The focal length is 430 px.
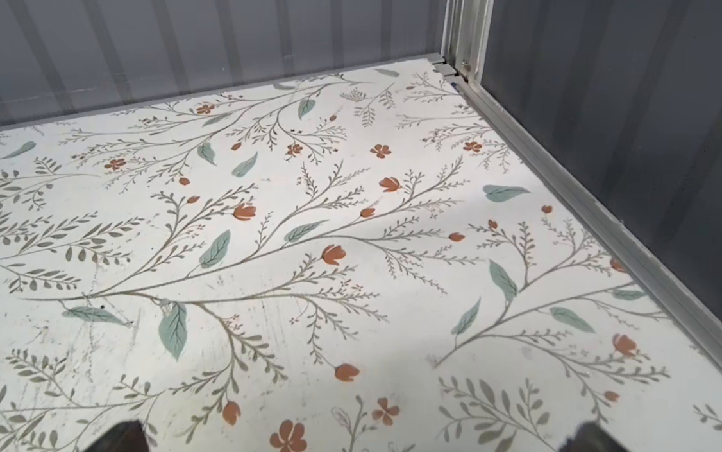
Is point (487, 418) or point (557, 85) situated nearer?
point (487, 418)

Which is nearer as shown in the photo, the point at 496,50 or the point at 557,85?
the point at 557,85

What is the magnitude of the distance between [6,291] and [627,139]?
1.391 feet

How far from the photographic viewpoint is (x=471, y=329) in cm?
23.4

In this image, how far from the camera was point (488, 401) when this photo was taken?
0.21 meters

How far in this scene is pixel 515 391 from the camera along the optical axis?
0.21 metres

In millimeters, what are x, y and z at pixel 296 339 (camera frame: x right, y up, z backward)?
(-35, -56, -233)

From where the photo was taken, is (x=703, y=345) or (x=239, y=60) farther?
(x=239, y=60)

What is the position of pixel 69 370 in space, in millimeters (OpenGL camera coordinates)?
(-149, -68, -223)

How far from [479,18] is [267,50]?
0.23 m

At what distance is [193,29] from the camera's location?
1.356 ft

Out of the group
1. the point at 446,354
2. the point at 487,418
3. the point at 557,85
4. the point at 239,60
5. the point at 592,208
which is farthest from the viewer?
the point at 239,60

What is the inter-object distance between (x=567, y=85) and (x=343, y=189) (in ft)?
0.71

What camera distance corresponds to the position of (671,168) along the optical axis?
0.29 m

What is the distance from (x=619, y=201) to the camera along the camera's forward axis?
338 mm

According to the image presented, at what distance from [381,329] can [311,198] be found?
0.366ft

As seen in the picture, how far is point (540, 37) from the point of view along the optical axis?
38.3 centimetres

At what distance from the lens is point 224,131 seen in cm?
36.8

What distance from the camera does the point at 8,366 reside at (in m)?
0.23

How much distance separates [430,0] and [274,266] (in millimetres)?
347

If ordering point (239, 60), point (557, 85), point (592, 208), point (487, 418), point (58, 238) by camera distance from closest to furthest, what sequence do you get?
point (487, 418), point (58, 238), point (592, 208), point (557, 85), point (239, 60)

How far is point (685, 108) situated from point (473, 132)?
0.465 ft

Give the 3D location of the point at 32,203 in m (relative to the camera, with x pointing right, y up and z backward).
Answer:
(-0.238, 0.016, -0.310)
